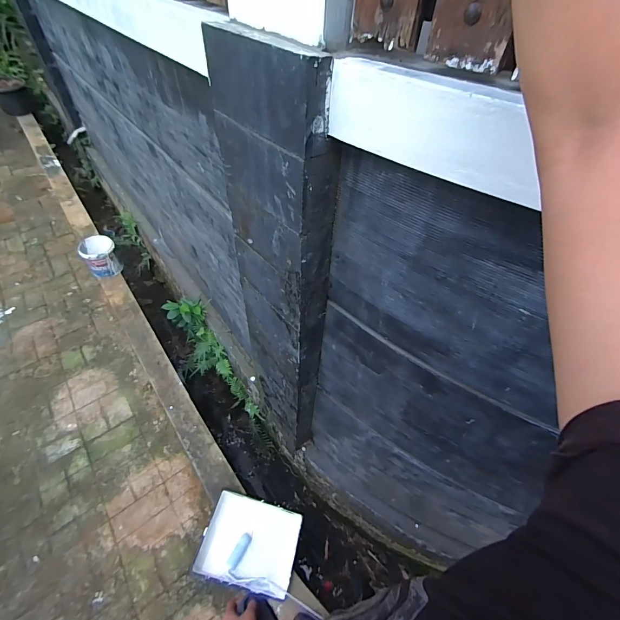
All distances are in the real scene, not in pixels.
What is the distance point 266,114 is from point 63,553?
1837mm

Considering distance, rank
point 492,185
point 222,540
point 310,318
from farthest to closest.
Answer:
1. point 222,540
2. point 310,318
3. point 492,185

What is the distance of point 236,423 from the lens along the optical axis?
2027 millimetres

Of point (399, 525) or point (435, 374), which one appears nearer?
point (435, 374)

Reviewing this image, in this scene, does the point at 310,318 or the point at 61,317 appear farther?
the point at 61,317

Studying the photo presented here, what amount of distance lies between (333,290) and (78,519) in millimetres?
1568

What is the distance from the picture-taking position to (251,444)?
1.938 m

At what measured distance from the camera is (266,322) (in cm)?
104.0

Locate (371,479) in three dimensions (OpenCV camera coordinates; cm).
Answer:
(25.3, 69.3, 132.9)

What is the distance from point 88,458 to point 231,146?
165.9 cm

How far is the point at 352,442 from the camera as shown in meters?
1.229

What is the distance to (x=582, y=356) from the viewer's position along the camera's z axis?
0.608 feet

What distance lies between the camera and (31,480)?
1525mm

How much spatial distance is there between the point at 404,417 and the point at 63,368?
189.7cm

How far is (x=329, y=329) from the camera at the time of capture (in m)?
0.927

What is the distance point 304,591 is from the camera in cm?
117.6

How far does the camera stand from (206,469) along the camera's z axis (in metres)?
1.426

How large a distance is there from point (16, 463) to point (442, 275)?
2078mm

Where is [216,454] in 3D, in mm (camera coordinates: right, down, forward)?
(-421, 647, 1458)

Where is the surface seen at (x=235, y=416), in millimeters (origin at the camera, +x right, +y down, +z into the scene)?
(-466, 670, 2038)

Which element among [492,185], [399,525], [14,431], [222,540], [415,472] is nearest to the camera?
[492,185]

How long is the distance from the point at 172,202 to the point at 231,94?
3.933ft

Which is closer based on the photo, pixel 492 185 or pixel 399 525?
pixel 492 185
